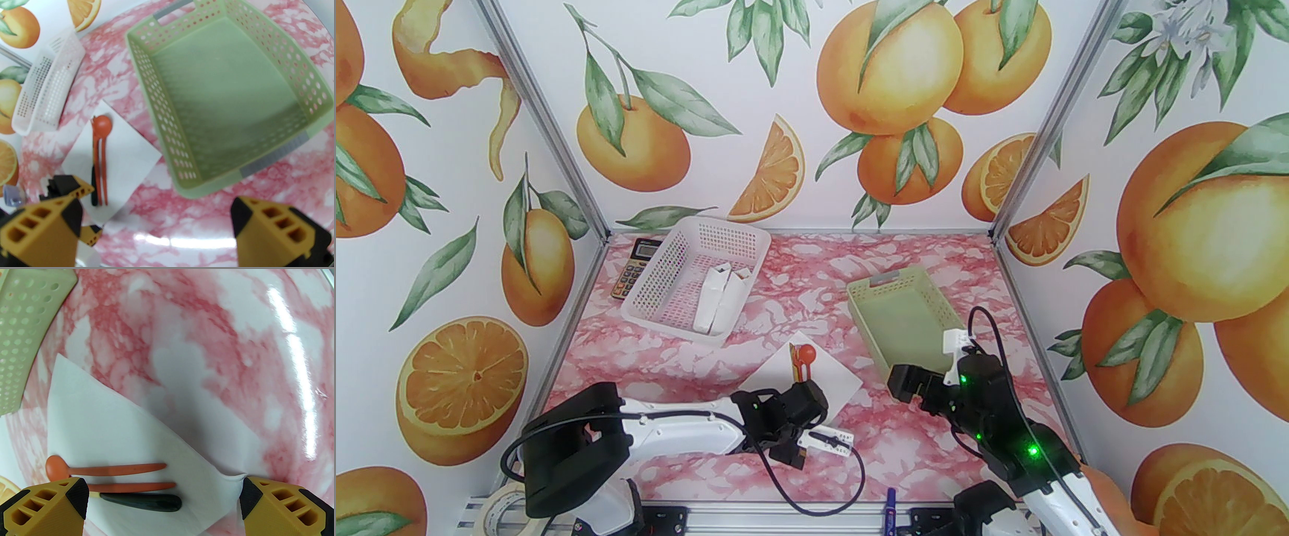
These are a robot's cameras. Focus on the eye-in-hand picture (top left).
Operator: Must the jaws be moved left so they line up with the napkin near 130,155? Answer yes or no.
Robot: yes
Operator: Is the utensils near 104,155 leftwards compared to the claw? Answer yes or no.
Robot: yes
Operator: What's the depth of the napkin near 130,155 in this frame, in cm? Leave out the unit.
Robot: 29.9
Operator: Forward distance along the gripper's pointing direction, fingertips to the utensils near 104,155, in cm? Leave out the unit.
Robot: 20.2
